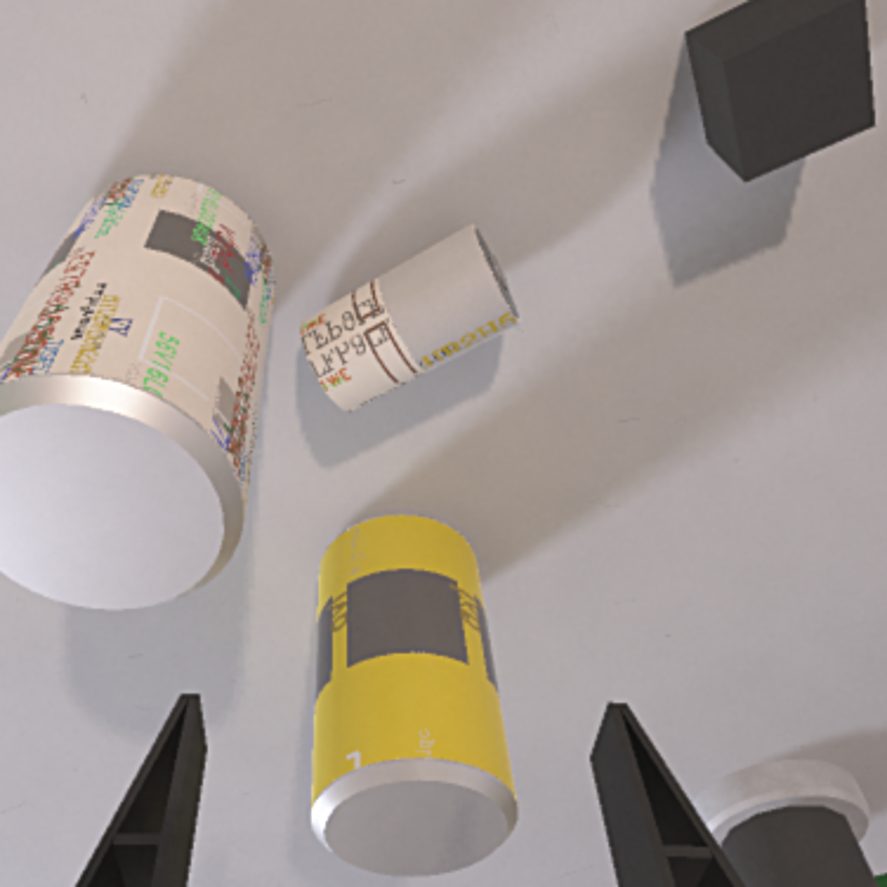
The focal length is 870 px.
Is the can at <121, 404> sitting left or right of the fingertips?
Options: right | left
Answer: left
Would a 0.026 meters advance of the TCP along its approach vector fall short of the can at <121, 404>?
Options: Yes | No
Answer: Yes
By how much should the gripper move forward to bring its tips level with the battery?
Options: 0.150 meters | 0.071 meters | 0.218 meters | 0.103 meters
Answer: 0.150 meters
